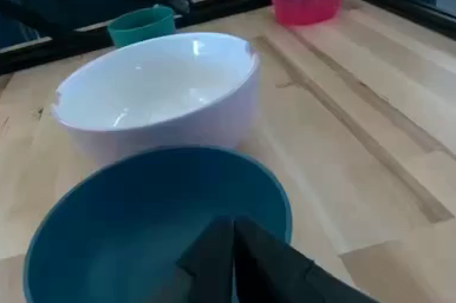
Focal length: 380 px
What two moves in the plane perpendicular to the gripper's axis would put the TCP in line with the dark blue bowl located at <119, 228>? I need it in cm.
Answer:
6.6 cm to the left, 7.9 cm down
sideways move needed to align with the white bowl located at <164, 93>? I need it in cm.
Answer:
4.7 cm to the left
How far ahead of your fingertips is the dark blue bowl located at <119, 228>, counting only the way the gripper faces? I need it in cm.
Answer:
about 14.2 cm
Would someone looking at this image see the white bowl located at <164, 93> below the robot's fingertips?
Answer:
no
